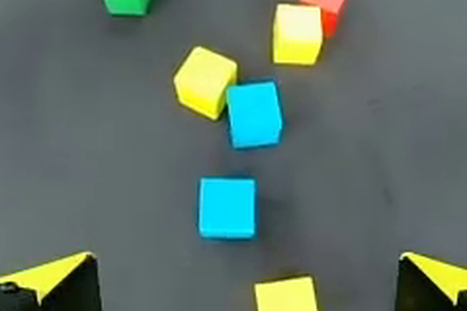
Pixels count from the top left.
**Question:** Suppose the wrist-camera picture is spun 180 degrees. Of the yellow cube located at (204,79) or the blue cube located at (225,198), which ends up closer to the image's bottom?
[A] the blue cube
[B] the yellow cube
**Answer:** B

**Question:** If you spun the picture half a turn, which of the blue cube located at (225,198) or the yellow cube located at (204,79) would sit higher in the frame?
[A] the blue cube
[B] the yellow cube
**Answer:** A

